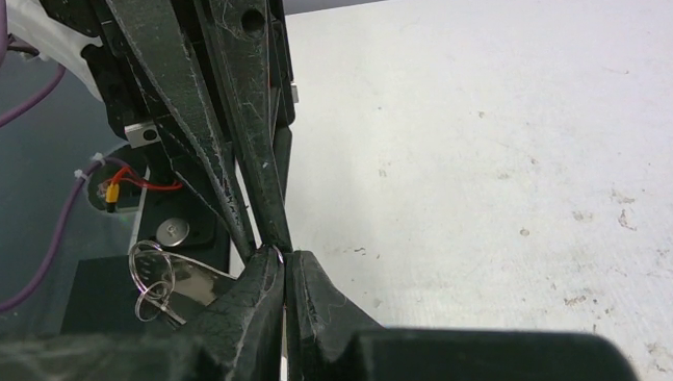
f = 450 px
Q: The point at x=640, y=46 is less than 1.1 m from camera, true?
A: Yes
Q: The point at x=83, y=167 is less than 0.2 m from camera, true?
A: No
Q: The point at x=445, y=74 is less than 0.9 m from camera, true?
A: Yes
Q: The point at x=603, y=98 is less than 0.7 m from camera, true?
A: Yes
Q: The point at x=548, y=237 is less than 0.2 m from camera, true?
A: No
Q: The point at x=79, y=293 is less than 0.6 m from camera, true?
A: Yes
